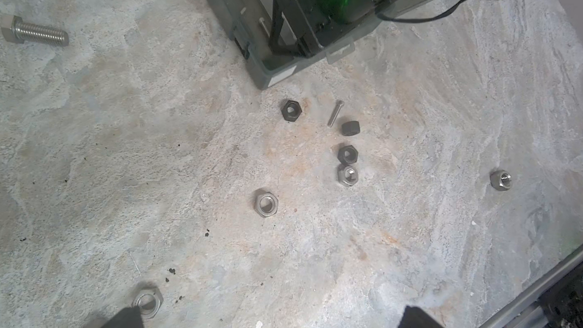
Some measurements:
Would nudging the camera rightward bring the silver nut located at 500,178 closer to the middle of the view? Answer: yes
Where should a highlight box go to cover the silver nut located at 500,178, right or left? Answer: right
